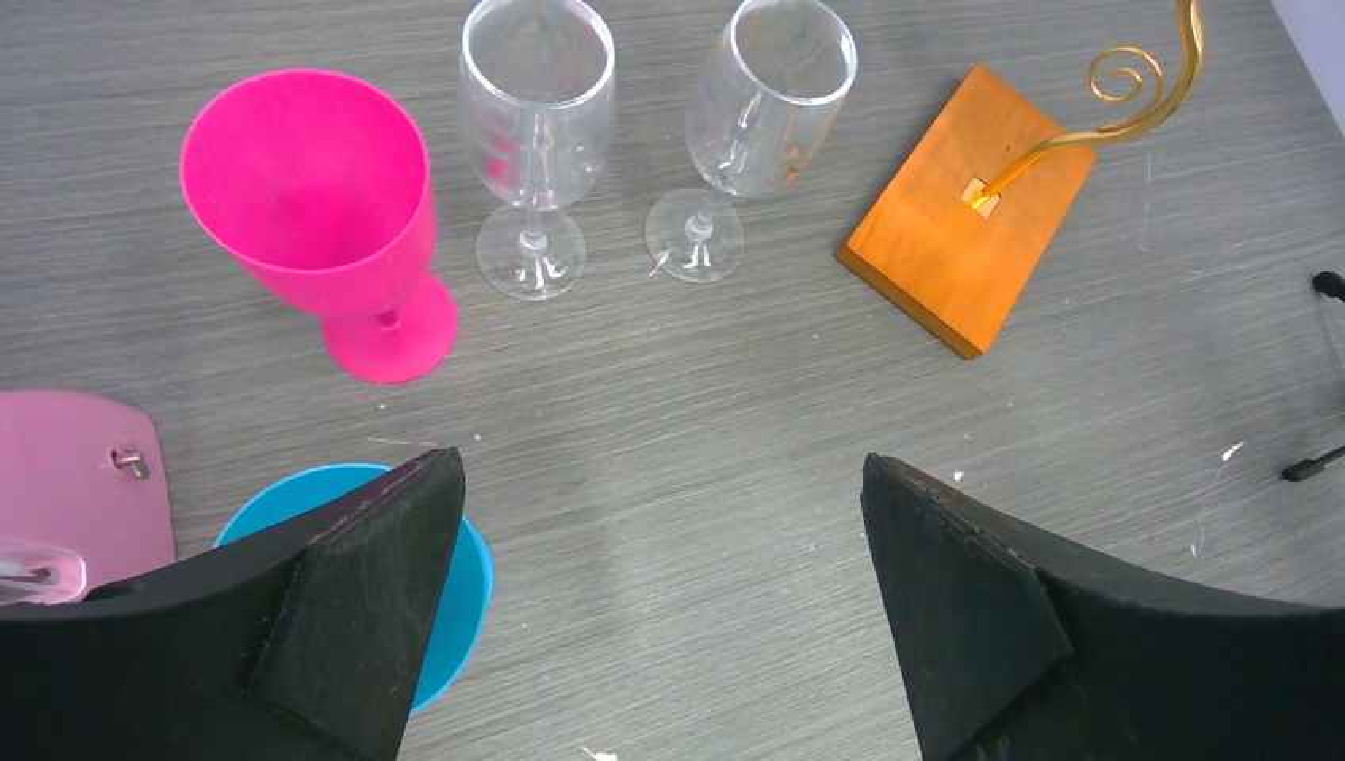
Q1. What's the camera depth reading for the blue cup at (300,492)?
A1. roughly 22.2 centimetres

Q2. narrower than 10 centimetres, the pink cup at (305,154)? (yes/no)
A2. yes

